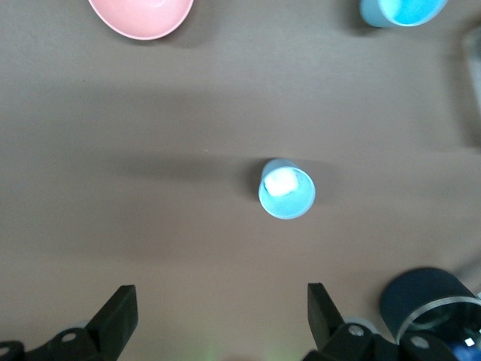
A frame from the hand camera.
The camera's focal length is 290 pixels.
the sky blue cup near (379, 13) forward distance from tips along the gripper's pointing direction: 211 millimetres
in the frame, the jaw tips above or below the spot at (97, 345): Above
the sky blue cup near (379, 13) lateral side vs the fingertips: Right
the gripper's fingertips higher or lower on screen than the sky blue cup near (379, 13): Lower
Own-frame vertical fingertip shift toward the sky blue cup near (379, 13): Up
